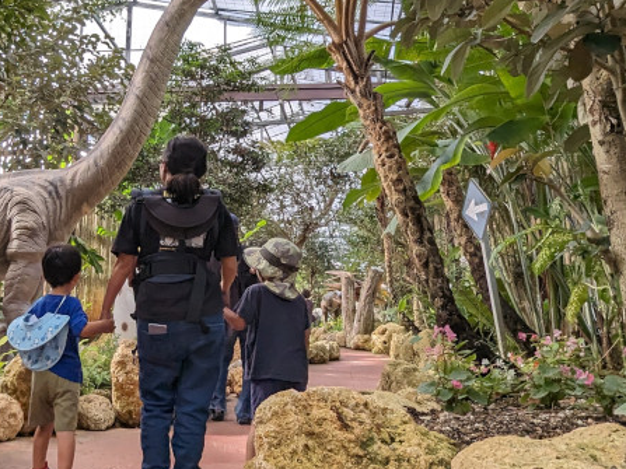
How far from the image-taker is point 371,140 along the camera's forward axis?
3180 mm

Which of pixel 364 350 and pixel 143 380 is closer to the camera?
pixel 143 380

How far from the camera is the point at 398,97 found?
391 cm

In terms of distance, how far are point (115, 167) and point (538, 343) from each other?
3101 mm

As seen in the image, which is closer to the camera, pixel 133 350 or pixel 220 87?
pixel 133 350

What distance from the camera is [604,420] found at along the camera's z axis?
2318 millimetres

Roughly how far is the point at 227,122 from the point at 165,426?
20.8 ft

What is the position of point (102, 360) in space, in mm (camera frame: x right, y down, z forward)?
(-1740, 1047, 5383)

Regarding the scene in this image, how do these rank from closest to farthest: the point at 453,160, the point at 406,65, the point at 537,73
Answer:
1. the point at 537,73
2. the point at 453,160
3. the point at 406,65

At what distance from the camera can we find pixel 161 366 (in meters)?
2.43

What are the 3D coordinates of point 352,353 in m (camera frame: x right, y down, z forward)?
(0.55, 1.89, 11.32)

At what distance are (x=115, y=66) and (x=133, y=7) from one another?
7881 millimetres

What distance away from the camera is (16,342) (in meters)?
2.52

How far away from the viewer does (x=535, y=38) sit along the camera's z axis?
122cm

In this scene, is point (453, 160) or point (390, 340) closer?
point (453, 160)

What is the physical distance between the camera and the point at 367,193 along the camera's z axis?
4145mm

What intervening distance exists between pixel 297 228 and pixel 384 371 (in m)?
8.96

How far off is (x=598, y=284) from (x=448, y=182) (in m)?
0.89

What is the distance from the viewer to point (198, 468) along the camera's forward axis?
2463 mm

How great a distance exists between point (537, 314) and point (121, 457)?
2.66m

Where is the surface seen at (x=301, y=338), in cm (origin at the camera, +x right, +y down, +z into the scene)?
(-7, 47, 318)

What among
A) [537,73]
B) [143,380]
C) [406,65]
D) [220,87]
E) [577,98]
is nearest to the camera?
[537,73]

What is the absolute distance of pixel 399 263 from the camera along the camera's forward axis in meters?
12.0
